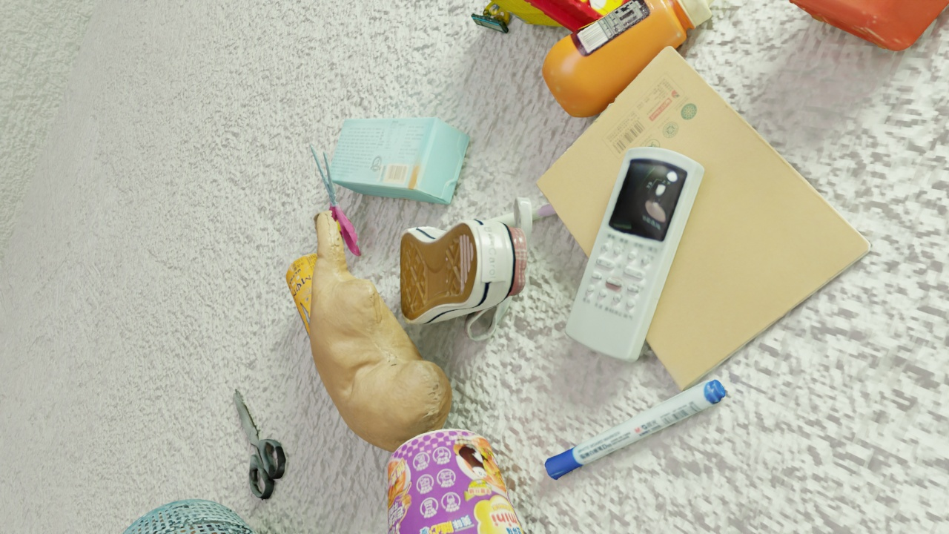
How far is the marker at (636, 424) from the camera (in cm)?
47.3
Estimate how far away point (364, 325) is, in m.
0.56
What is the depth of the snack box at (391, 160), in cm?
72.1
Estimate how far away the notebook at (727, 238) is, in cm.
48.1
